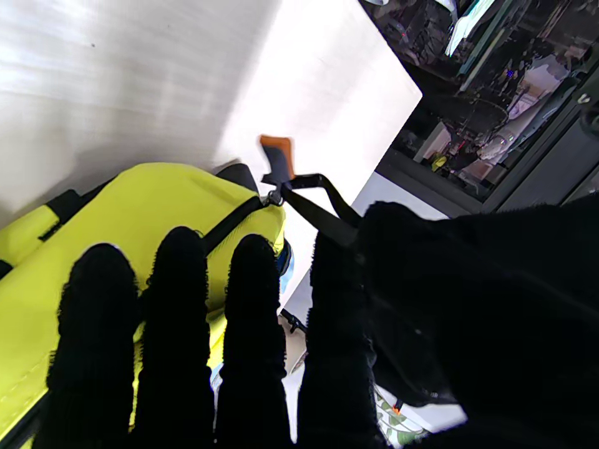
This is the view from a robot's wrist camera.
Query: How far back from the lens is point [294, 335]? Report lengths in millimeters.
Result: 1022
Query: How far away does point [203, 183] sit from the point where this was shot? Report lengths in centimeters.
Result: 16.8
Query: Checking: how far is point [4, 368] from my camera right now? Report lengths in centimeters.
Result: 10.7
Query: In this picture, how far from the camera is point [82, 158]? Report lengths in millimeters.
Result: 144
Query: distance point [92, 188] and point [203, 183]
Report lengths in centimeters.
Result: 5.4
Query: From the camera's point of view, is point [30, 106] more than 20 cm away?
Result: nope
